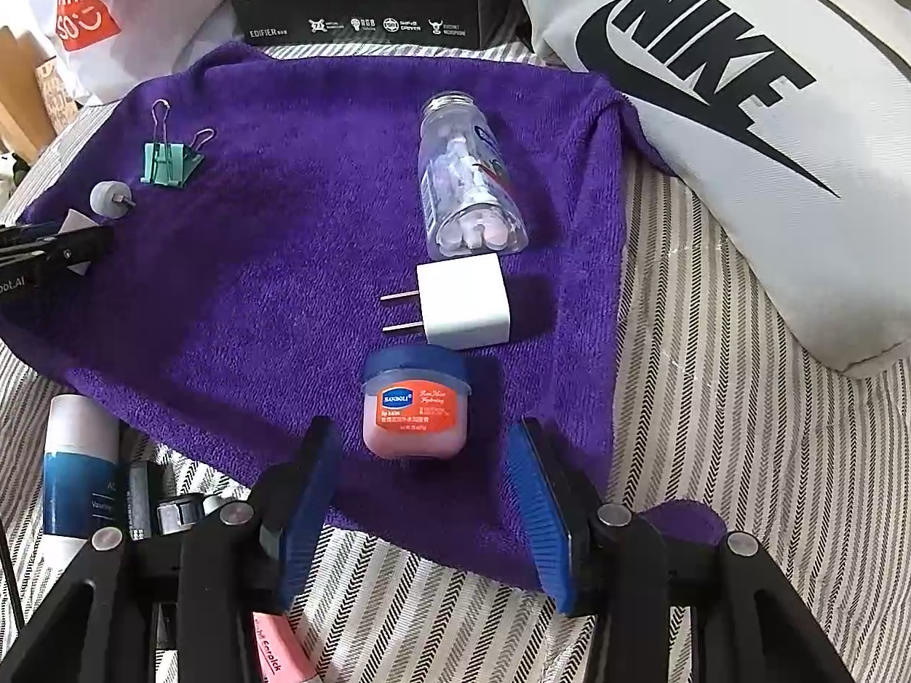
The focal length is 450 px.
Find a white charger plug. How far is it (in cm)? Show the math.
Pixel: (464, 305)
Endpoints: (438, 261), (450, 348)
Size in pixels = sqrt((450 - 438)**2 + (348 - 261)**2) = 88 px
Physical size ~ 3.0 cm
Distance = focal length * physical size / size in pixels = 450 * 3.0 / 88 = 15.3 cm
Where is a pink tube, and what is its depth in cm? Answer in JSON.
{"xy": [289, 672], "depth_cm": 10.6}
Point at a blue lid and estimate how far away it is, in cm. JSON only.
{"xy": [418, 362], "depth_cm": 14.0}
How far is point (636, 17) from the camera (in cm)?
14.9
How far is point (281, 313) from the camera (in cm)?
18.0
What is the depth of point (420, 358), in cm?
14.1
